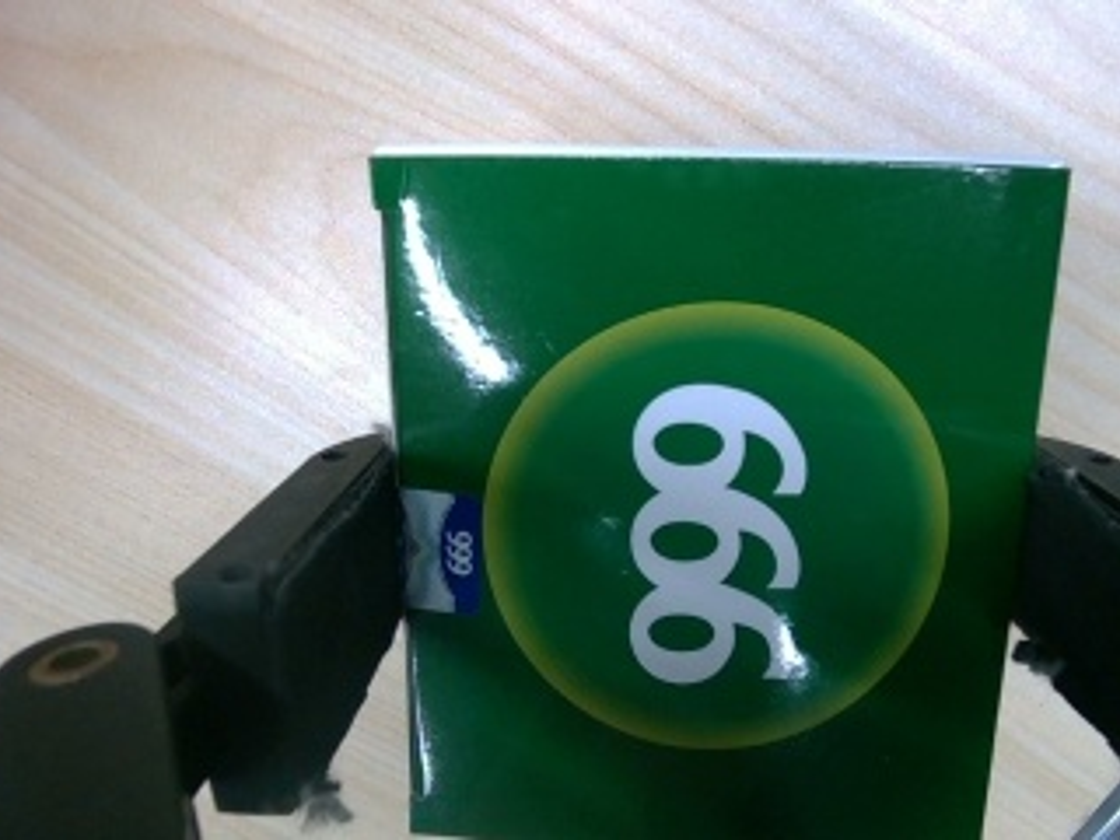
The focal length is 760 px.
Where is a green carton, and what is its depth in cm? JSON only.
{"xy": [719, 341], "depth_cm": 7.8}
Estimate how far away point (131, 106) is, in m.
0.152
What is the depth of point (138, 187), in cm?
15.5
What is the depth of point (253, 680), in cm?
6.4
